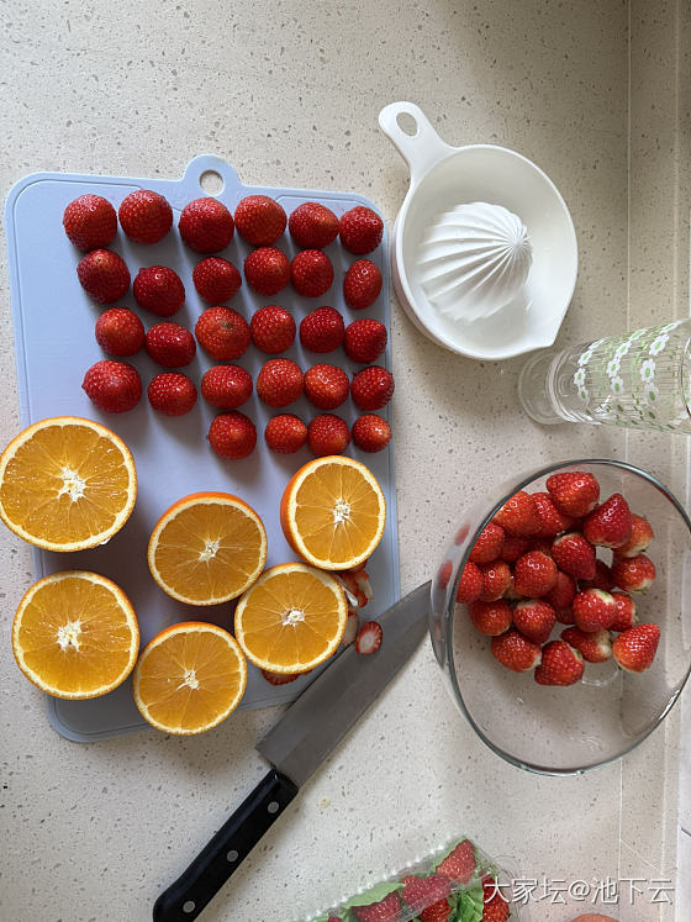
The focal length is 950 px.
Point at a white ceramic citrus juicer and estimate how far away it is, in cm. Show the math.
Location: (478, 243)
Opposite edges: (411, 103), (527, 349)
Size in pixels = √((527 - 411)² + (349 - 103)²) = 272 px
True size ≈ 17.0 cm
Distance from the camera = focal length × true size / size in pixels = 950 × 17.0 / 272 = 59.4 cm
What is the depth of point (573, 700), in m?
0.62
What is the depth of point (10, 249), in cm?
53.2
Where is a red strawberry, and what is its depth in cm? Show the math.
Location: (112, 386)
Opposite edges: (84, 375), (140, 396)
Size in pixels = √((140 - 84)² + (396 - 375)²) = 60 px
True size ≈ 3.3 cm
Distance from the camera = focal length × true size / size in pixels = 950 × 3.3 / 60 = 52.2 cm
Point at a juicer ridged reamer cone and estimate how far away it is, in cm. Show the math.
Location: (474, 261)
Opposite edges: (441, 311), (507, 210)
Size in pixels = √((507 - 441)² + (311 - 210)²) = 121 px
True size ≈ 7.5 cm
Distance from the camera = focal length × true size / size in pixels = 950 × 7.5 / 121 = 58.9 cm
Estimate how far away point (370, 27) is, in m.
0.58
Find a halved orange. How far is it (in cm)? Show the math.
Location: (75, 635)
Opposite edges: (42, 579), (107, 691)
Size in pixels = √((107 - 42)² + (691 - 579)²) = 129 px
True size ≈ 7.1 cm
Distance from the camera = focal length × true size / size in pixels = 950 × 7.1 / 129 = 52.3 cm
